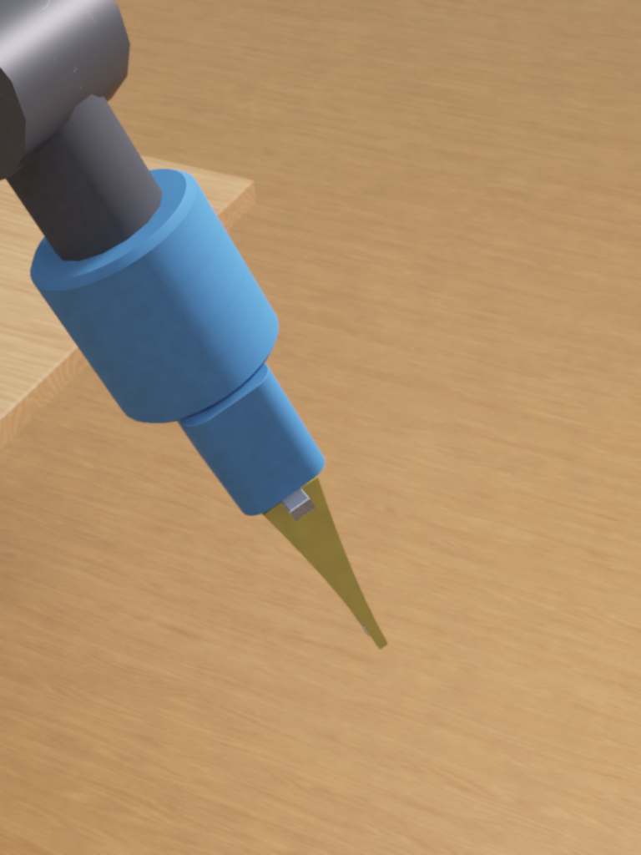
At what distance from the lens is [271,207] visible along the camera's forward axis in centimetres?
293.5

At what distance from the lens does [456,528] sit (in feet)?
7.207

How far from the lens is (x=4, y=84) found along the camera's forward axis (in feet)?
1.658

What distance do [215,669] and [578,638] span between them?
47.9cm

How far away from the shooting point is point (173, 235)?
55.8cm

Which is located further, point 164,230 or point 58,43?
point 164,230

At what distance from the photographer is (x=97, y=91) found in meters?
0.548

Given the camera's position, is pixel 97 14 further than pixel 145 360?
No

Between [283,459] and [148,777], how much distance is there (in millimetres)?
1330

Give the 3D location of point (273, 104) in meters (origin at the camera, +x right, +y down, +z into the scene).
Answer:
(-0.101, -0.690, 3.279)

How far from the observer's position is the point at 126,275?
0.555 m

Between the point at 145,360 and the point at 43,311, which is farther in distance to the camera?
the point at 43,311

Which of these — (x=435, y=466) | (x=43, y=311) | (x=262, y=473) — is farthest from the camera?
(x=435, y=466)

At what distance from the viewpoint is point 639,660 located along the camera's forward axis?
1.987m

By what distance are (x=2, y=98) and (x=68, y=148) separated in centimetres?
3.7

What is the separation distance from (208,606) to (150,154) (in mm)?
1317

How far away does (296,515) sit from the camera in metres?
0.612

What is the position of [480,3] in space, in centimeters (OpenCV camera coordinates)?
(38.2, -101.4, 366.9)

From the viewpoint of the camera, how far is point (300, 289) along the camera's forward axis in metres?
2.706

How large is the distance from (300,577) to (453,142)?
130.2cm

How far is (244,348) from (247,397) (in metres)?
0.019

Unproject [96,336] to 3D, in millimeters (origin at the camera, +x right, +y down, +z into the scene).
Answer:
(-84, -34, 575)

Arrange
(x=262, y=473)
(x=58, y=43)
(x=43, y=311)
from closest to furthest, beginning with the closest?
(x=58, y=43) → (x=262, y=473) → (x=43, y=311)
